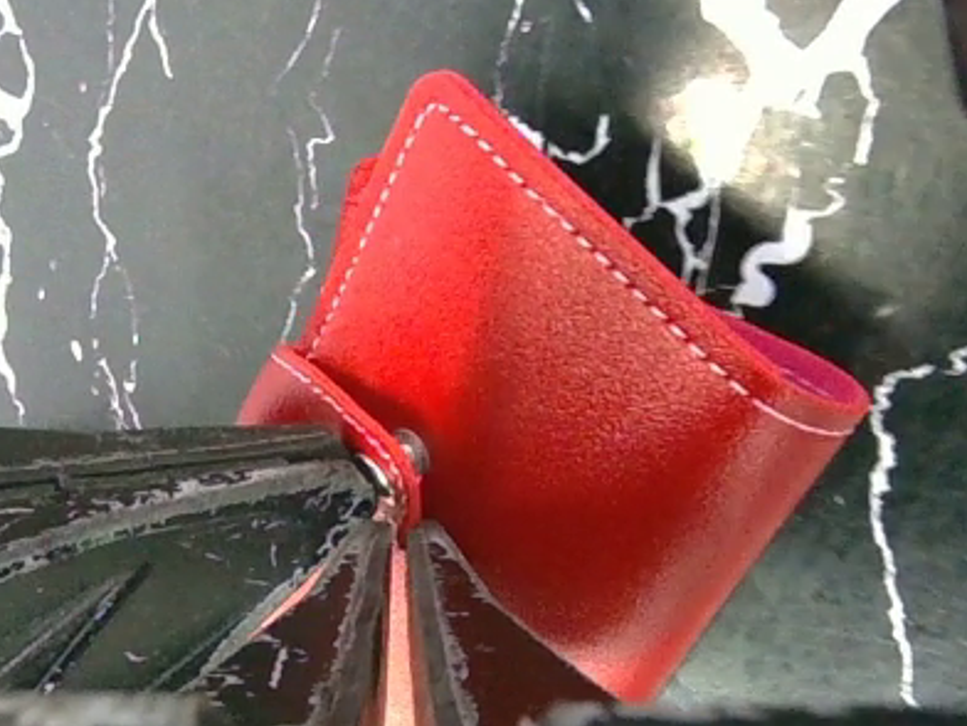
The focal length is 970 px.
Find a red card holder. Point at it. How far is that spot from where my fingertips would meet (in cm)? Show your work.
Where the fingertips would meet: pixel (398, 551), depth ≈ 14.9 cm
Red card holder: pixel (622, 438), depth ≈ 11.6 cm
Forward = object depth − fingertip depth = 11.6 − 14.9 = -3.3 cm
Right of the fingertips ≈ 2.7 cm
Down from the fingertips ≈ -1.8 cm
Total distance = √(forward² + right² + down²) = √((-3.3)² + 2.7² + (-1.8)²) = 4.6 cm
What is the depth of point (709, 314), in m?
0.107
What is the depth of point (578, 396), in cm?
11.8
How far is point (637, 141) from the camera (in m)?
0.125
